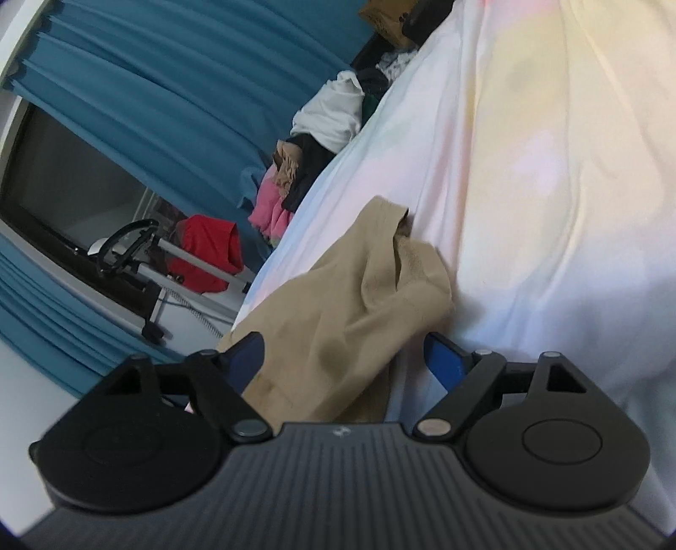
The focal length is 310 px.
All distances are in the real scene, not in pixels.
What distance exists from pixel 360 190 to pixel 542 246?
201mm

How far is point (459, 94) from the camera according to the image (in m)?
0.239

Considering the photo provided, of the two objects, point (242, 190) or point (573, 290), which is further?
point (242, 190)

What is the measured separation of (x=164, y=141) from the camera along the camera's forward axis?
116.6 centimetres

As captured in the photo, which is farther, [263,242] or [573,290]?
[263,242]

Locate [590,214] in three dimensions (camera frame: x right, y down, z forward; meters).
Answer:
(0.109, -0.022, 0.107)

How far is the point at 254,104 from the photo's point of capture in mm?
1285

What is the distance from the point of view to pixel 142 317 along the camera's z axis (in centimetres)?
157.4

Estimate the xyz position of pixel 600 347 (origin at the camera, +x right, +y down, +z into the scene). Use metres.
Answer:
(0.093, 0.030, 0.083)

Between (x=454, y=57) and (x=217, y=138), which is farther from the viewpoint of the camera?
(x=217, y=138)

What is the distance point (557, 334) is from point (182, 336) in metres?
1.827

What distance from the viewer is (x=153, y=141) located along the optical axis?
44.86 inches

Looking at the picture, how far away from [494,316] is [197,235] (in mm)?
1142

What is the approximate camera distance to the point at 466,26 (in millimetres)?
293

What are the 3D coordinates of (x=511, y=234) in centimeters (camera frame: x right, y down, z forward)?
(8.4, -1.5, 14.2)

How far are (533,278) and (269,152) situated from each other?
142.1 cm

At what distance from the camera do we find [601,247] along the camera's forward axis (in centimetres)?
9.8

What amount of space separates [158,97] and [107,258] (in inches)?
30.31

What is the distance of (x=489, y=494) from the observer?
0.130 feet

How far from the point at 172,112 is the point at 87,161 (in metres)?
0.676

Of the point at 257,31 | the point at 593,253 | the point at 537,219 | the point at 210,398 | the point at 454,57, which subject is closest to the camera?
the point at 210,398

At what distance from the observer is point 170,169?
48.15 inches

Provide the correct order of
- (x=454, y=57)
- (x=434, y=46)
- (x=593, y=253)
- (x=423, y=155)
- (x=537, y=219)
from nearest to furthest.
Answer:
(x=593, y=253)
(x=537, y=219)
(x=423, y=155)
(x=454, y=57)
(x=434, y=46)
